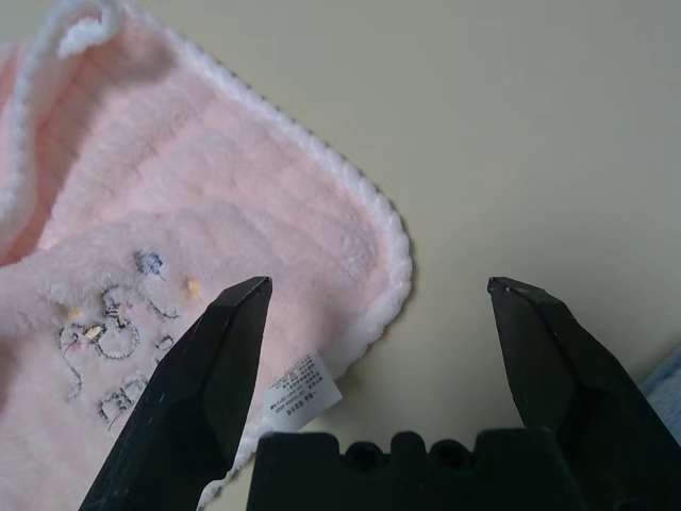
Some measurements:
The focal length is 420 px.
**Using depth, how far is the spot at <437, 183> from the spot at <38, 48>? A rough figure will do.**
Just about 185 mm.

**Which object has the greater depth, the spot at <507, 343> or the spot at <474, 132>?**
Farther: the spot at <474, 132>

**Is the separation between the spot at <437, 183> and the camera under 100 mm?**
No.

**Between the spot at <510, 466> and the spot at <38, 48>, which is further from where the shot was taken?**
The spot at <38, 48>, it's more distant.

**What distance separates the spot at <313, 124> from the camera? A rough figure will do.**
Somewhere near 185 mm.

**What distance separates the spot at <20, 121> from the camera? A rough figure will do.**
The camera is 183 mm from the spot at <20, 121>.

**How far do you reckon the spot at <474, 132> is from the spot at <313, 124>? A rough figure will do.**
Around 70 mm, point to point.

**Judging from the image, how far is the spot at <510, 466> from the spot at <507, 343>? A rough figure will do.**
It's about 55 mm.

